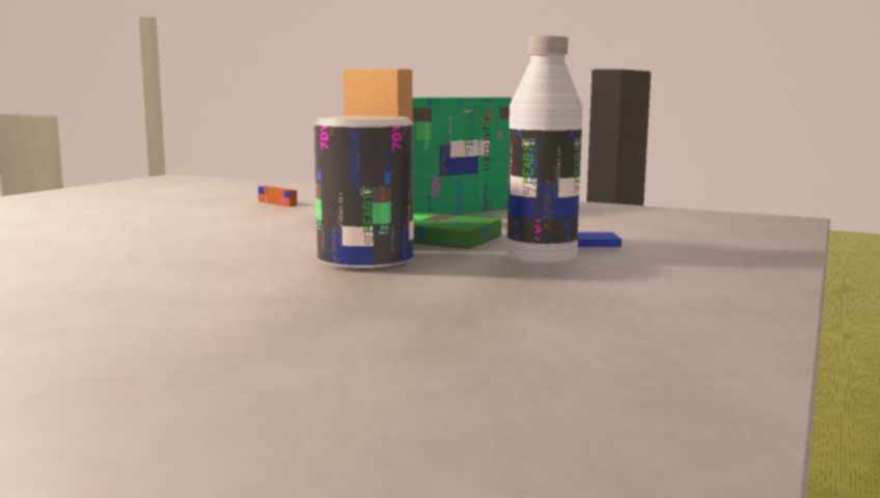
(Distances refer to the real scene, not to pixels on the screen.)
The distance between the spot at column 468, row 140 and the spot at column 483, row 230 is 181 millimeters.
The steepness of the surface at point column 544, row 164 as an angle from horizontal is 90 deg.
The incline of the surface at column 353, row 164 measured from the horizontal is 90 deg.
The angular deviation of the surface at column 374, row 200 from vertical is 0 deg.
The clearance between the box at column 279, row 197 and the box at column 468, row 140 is 128 millimeters.
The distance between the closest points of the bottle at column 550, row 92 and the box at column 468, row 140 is 177 millimeters.
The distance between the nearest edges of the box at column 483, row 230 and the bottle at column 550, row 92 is 33 millimeters.
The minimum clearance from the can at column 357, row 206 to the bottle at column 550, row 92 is 76 millimeters.
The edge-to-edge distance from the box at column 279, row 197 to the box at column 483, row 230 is 193 millimeters.
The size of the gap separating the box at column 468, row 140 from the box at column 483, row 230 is 43 millimeters.
